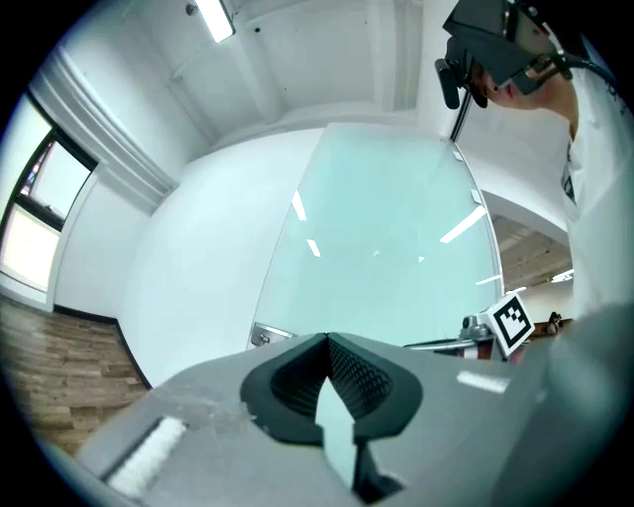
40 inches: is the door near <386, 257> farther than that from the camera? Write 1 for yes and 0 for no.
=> 0
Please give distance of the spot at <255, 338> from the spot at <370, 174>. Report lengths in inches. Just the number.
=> 30.8
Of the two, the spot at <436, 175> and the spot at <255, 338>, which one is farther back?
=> spot at <436, 175>
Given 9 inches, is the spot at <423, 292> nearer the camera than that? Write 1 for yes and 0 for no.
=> 0
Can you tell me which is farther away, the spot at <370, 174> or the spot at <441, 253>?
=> spot at <370, 174>
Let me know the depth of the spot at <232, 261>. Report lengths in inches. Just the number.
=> 23.9
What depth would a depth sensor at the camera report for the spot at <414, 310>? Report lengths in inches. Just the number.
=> 15.4
